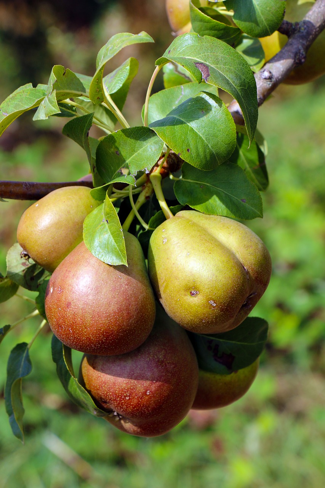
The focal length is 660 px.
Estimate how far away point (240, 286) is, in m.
0.36
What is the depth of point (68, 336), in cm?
36.9
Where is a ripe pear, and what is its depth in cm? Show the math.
Position in the image: (145, 381)
Opposite edges: (101, 408), (193, 350)
Apparent size = √((193 - 101)² + (408 - 350)²) = 109 px
Real size ≈ 6.4 cm
Distance = focal length · real size / apparent size = 660 · 6.4 / 109 = 38.8 cm
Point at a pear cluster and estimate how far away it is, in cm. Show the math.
Position in the image: (130, 313)
Opposite edges: (31, 206), (243, 393)
Apparent size = √((243 - 31)² + (393 - 206)²) = 283 px
Real size ≈ 16.1 cm
Distance = focal length · real size / apparent size = 660 · 16.1 / 283 = 37.5 cm
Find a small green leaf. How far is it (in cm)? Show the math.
Position in the image: (217, 70)
Opposite edges: (177, 37), (257, 105)
Apparent size = √((257 - 177)² + (105 - 37)²) = 105 px
Real size ≈ 5.6 cm
Distance = focal length · real size / apparent size = 660 · 5.6 / 105 = 35.2 cm
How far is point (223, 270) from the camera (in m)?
0.35
